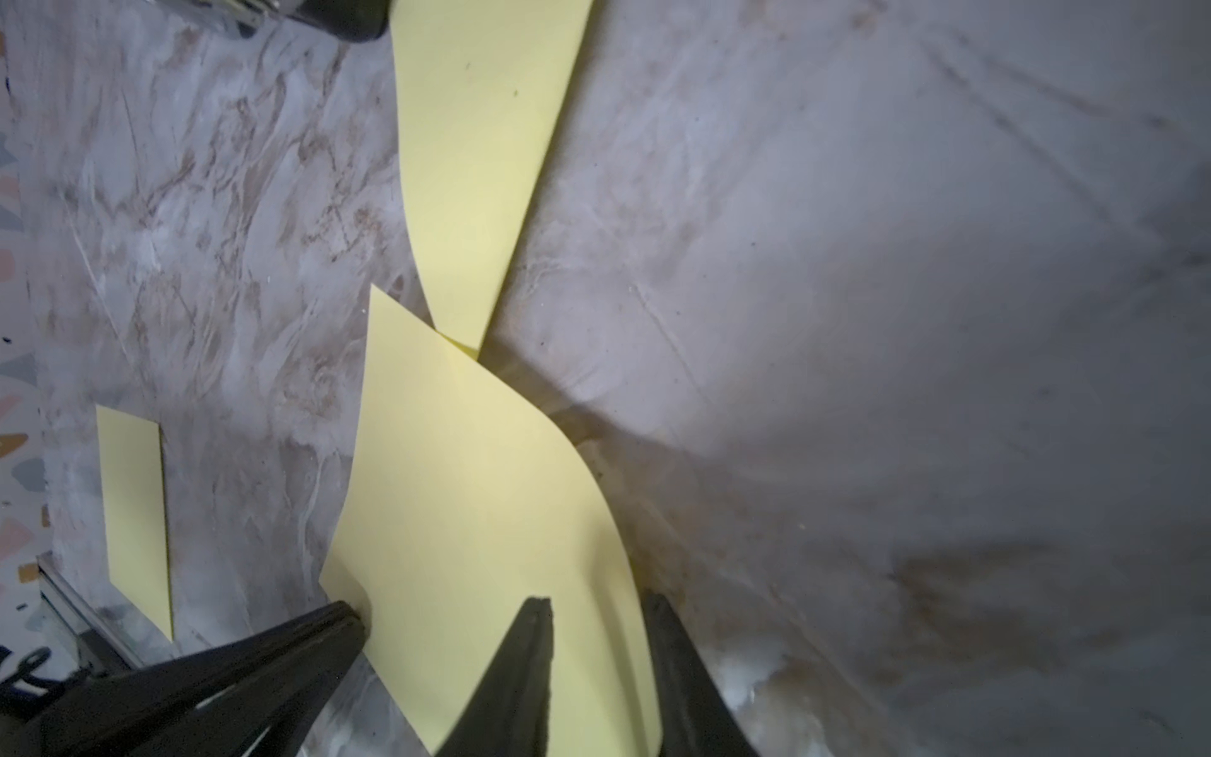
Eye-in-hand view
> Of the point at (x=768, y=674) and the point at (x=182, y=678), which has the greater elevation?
It's the point at (x=182, y=678).
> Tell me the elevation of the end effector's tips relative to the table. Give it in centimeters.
I'd estimate 2 centimeters.
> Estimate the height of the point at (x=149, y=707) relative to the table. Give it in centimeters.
It's 6 centimeters up.
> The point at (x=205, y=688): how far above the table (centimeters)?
It's 5 centimeters up.
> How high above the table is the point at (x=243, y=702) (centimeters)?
Its height is 4 centimeters.
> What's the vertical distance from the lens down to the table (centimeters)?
The camera is at 10 centimeters.
